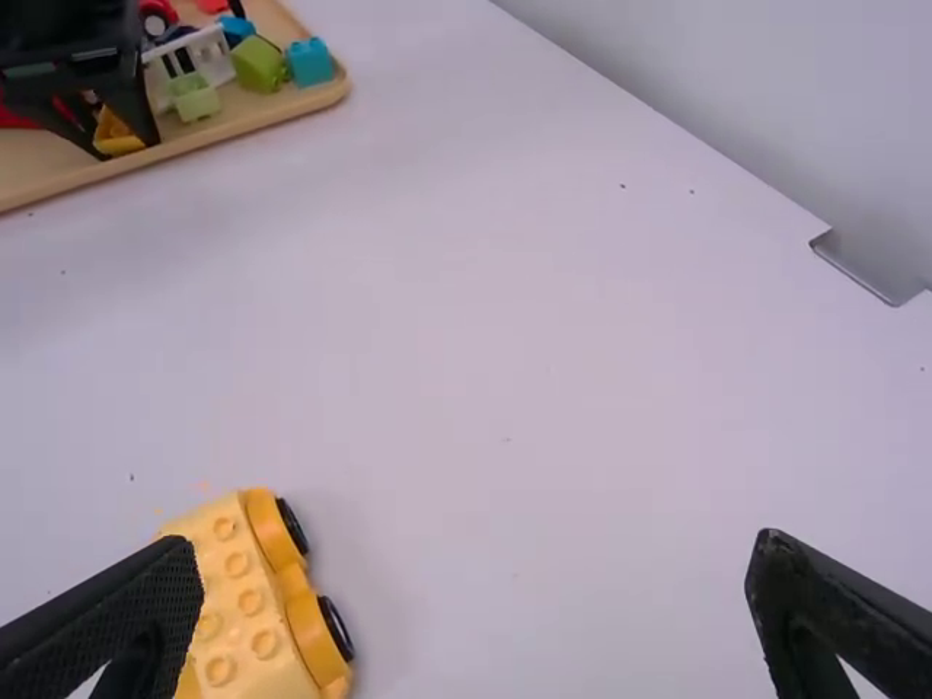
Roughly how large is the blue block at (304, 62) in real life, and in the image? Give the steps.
True size ~ 3.6 cm
Endpoints: (289, 67), (331, 56)
Size in the image = sqrt((331 - 289)**2 + (67 - 56)**2) = 43 px
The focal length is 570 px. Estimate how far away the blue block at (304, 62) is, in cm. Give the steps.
Depth = focal length * true size / size in the image = 570 * 3.6 / 43 = 47.7 cm
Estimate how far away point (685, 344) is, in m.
0.321
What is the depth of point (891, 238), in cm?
36.9
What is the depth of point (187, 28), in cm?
47.2
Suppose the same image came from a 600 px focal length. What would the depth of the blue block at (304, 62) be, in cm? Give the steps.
Depth = focal length * true size / size in the image = 600 * 3.6 / 43 = 50.2 cm
